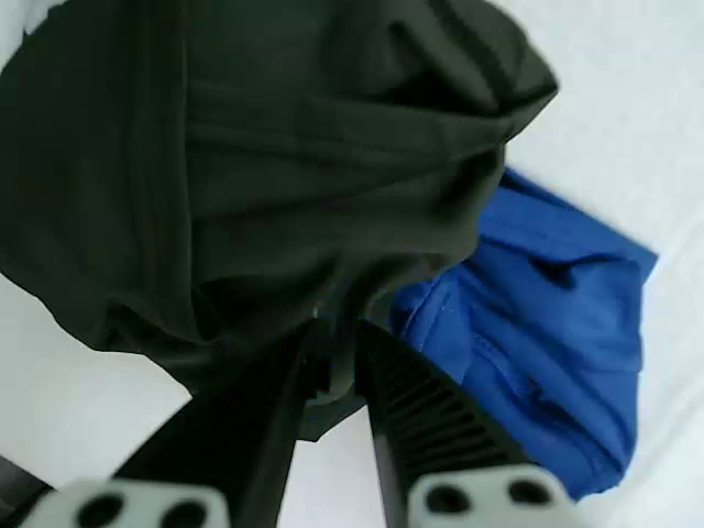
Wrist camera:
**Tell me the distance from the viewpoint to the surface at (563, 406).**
Somewhere near 18.9 centimeters.

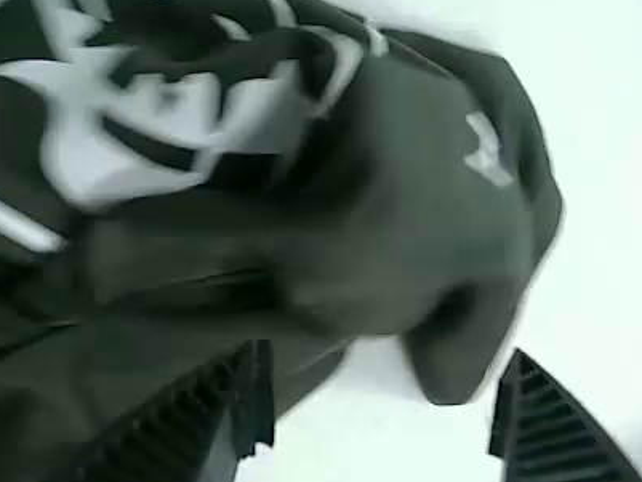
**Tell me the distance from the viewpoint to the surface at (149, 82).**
Somewhere near 20.4 centimeters.

